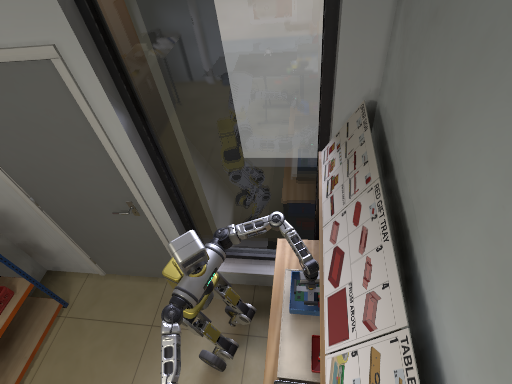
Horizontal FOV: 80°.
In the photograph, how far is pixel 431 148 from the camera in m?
0.674

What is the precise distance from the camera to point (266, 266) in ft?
7.941

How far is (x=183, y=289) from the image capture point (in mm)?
1373

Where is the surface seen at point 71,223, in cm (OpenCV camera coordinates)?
(-136.3, 23.3, 226.0)

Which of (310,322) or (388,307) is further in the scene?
(310,322)

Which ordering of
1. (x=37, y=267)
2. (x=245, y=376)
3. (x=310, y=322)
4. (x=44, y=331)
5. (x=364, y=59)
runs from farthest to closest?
(x=37, y=267)
(x=44, y=331)
(x=245, y=376)
(x=310, y=322)
(x=364, y=59)

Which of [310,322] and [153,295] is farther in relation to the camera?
[153,295]

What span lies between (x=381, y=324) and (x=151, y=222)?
171.8 cm

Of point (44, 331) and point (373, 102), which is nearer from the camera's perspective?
point (373, 102)

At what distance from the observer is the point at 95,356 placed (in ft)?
7.798

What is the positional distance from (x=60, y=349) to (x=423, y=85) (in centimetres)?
301.2

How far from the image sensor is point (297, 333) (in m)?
1.556

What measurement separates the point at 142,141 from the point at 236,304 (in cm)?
114.2

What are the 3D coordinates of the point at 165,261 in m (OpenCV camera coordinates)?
(-0.745, 0.572, 2.518)

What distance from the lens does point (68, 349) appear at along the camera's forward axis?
2437mm

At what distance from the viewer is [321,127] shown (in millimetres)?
1455

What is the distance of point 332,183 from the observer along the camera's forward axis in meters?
1.170

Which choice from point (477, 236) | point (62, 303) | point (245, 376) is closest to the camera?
point (477, 236)

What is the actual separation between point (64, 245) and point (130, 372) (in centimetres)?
114.2

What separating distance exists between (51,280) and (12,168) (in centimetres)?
148.9

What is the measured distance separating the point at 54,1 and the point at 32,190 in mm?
1352

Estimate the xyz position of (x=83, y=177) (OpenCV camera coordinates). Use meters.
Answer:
(-1.037, -0.087, 1.839)

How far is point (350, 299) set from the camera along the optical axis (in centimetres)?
81.7
